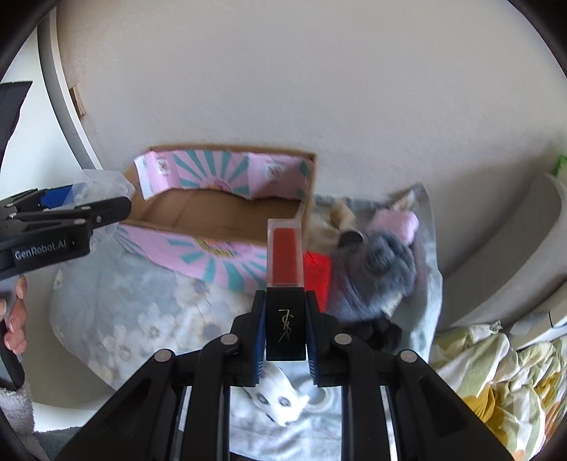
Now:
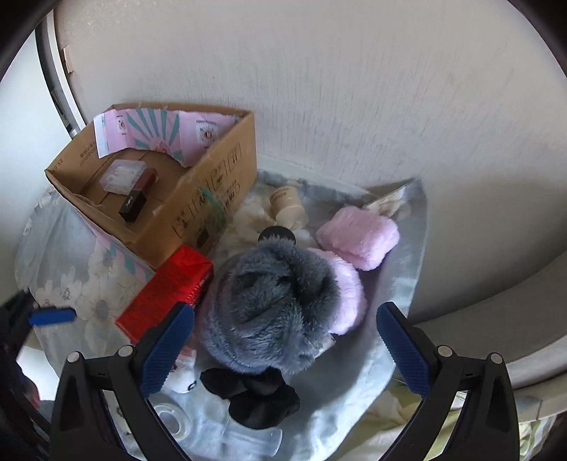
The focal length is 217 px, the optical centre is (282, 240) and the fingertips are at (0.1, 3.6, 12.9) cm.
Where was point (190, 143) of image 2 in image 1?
[258, 179]
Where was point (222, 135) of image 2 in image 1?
[289, 171]
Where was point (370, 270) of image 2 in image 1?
[409, 243]
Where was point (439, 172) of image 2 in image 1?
[432, 177]
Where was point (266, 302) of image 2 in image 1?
[391, 260]
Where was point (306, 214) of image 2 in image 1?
[355, 221]
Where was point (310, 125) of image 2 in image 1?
[347, 158]
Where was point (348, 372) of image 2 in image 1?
[419, 304]
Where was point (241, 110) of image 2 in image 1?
[305, 152]
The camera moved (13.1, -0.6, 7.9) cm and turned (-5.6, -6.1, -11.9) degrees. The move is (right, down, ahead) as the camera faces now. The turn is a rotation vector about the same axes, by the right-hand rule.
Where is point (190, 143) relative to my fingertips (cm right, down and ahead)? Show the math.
Same point in image 1: (258, 179)
Lens distortion: too large to triangulate
Depth: about 23.1 cm
Right of the camera: about -11.4 cm
Down from the camera: about -12.0 cm
From the fingertips = (right, down, depth) - fingertips = (-11.4, -12.0, 23.1) - (0.1, 3.6, 12.9) = (-11.5, -15.6, 10.2) cm
Between the fingers? no
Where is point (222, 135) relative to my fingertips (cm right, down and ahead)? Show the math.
Same point in image 1: (289, 171)
Lens distortion: too large to triangulate
Depth: about 21.1 cm
Right of the camera: about -6.6 cm
Down from the camera: about -11.5 cm
From the fingertips = (right, down, depth) - fingertips = (-6.6, -11.5, 21.1) - (0.1, 3.6, 12.9) = (-6.7, -15.1, 8.2) cm
Between the fingers? no
